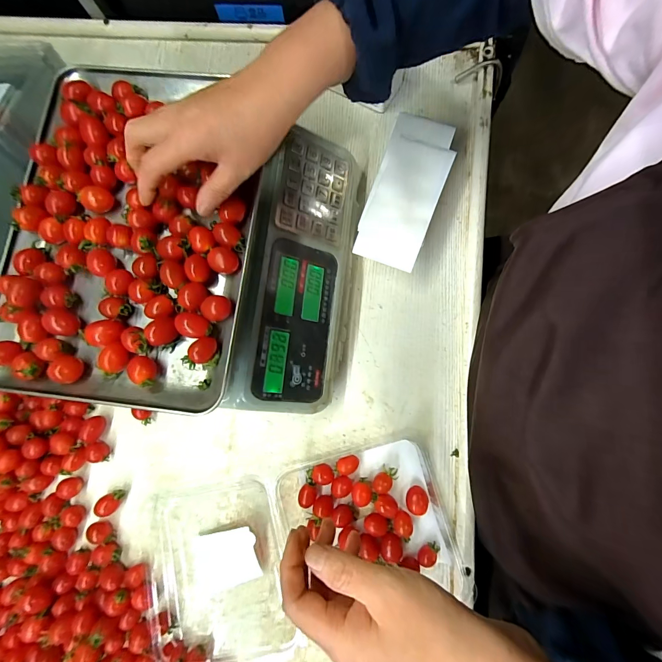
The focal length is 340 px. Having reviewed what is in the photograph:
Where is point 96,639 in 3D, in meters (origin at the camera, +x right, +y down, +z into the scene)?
(-0.253, 0.332, 0.392)

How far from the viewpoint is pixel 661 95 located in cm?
18.9

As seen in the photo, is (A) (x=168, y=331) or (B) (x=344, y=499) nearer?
(A) (x=168, y=331)

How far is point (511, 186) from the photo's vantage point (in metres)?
1.277

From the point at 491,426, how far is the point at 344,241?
0.263 metres

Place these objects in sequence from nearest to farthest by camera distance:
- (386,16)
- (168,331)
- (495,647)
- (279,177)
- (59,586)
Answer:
(495,647), (386,16), (168,331), (279,177), (59,586)

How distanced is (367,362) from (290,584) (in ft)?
0.816

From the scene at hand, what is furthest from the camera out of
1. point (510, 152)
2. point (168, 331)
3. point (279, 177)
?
point (510, 152)

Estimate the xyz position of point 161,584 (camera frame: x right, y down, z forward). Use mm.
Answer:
(-201, 300, 426)

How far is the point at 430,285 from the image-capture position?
443mm

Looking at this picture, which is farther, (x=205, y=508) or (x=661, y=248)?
(x=205, y=508)

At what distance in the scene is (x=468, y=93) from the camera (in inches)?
18.77

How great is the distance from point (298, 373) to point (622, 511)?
0.285m

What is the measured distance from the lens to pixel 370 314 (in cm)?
44.4

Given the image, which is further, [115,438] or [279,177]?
[115,438]

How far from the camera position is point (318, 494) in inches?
16.07

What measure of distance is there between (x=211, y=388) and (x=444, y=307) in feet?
0.967

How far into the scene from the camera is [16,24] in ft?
1.764

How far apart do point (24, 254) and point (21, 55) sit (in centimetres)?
35.0

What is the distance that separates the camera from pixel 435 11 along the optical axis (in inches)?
9.69

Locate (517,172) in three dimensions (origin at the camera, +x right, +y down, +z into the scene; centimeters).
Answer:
(69.9, -59.7, 124.1)

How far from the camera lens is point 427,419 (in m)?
0.422

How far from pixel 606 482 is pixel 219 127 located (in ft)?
1.169
